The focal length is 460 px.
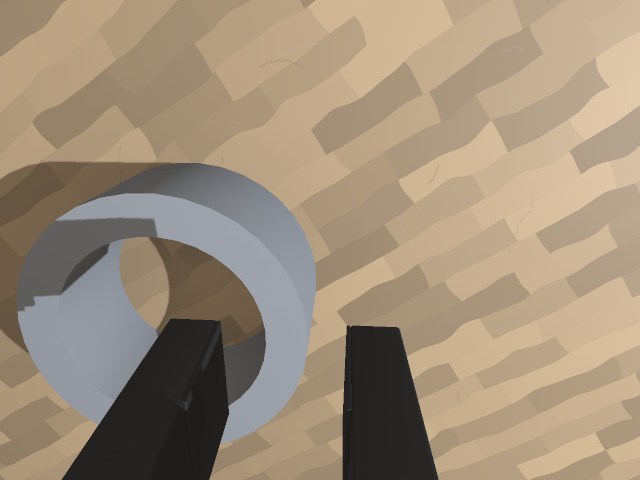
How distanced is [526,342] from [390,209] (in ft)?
0.300

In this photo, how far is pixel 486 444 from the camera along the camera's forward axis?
238 millimetres

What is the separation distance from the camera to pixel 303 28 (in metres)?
0.173

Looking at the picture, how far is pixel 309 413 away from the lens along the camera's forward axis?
0.237 m

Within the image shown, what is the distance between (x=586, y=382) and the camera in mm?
221

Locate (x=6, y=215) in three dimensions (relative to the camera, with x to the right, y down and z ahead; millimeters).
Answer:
(-140, -11, 207)

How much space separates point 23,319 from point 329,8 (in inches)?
6.27

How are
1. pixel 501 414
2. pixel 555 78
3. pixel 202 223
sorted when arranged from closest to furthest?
pixel 202 223 < pixel 555 78 < pixel 501 414

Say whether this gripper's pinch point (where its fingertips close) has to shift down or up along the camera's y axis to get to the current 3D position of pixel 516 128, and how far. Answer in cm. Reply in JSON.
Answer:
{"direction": "up", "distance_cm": 7.0}

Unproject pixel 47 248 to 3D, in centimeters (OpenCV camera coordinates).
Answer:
(-9.3, 0.3, 15.8)

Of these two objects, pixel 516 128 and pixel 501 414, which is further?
pixel 501 414

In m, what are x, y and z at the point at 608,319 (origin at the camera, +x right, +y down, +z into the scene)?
(0.130, 0.036, 0.209)

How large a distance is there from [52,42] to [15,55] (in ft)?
0.055

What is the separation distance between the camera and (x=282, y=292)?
6.26 inches

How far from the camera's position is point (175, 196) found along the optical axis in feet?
0.491

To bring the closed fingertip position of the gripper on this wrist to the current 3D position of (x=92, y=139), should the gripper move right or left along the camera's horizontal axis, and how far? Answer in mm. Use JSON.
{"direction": "left", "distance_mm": 87}

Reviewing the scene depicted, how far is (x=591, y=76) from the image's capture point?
0.173m

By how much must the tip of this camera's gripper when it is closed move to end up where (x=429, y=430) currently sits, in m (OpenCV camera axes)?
(0.063, 0.070, 0.142)

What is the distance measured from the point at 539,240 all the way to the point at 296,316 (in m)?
0.111

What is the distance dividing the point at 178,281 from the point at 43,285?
60mm

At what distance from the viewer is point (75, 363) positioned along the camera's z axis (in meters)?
0.175

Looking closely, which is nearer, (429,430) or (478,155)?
(478,155)

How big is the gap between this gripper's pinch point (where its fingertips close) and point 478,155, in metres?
0.131

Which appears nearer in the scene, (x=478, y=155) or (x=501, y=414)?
(x=478, y=155)

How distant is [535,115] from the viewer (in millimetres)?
179

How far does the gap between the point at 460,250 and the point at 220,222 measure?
0.106 metres

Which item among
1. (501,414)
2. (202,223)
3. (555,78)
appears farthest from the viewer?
(501,414)
